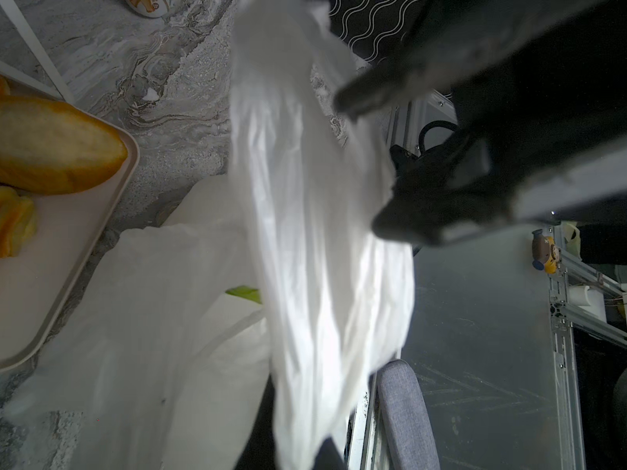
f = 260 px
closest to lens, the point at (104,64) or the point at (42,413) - The point at (42,413)
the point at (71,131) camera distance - 25.2 centimetres
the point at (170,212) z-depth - 33.5 centimetres
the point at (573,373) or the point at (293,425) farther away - The point at (573,373)
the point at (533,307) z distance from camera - 63.6 centimetres
